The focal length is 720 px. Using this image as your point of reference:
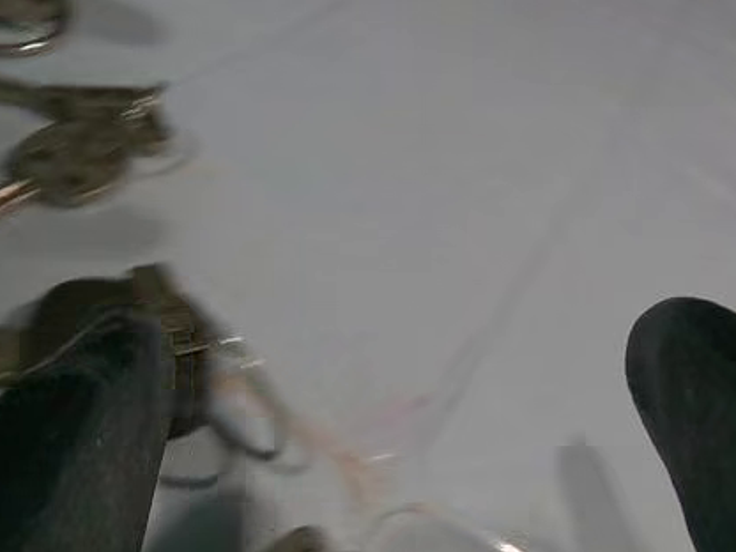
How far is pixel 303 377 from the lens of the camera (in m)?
0.15

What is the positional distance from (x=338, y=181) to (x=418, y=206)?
0.081 feet

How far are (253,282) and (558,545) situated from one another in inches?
3.45

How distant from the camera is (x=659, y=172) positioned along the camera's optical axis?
29.2 cm

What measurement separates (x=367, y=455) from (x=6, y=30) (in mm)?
129

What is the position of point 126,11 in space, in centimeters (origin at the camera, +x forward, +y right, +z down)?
(19.4, -6.5, -7.1)

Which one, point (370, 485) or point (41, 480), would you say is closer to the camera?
point (41, 480)

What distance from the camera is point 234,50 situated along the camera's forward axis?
207 mm

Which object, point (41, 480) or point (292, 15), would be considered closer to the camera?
point (41, 480)

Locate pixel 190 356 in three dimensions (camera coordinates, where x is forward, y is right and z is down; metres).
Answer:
(0.141, -0.035, 0.016)

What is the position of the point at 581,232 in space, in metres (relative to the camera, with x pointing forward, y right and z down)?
(0.236, 0.069, -0.014)

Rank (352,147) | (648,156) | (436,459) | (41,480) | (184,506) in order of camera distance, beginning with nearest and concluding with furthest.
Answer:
(41,480) → (184,506) → (436,459) → (352,147) → (648,156)

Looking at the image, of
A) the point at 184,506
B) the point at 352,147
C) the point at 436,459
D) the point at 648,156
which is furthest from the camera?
the point at 648,156

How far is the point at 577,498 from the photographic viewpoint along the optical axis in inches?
6.52

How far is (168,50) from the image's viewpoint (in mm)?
194

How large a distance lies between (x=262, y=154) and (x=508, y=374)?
84 millimetres

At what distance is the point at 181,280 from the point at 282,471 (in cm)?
4.5

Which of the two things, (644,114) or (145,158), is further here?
(644,114)

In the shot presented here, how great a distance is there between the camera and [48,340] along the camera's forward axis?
0.13 meters

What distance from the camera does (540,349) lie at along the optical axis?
191 millimetres

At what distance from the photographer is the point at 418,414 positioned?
159mm

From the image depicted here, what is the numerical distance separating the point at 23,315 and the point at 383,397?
0.243 feet

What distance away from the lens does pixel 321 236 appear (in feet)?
0.59
